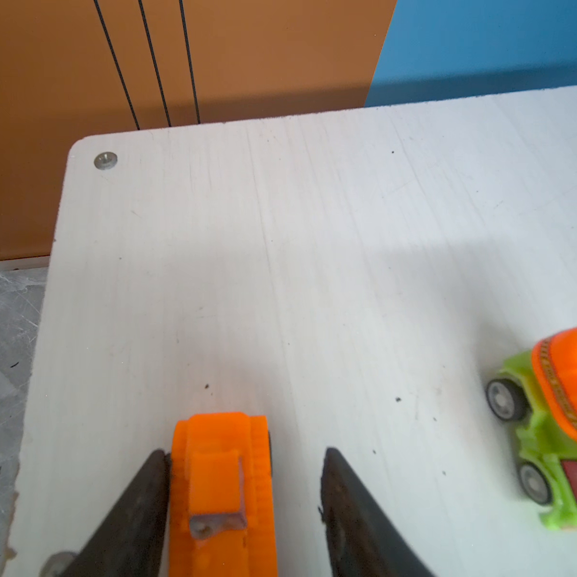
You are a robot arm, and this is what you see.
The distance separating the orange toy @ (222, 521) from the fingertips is 0.8 inches.
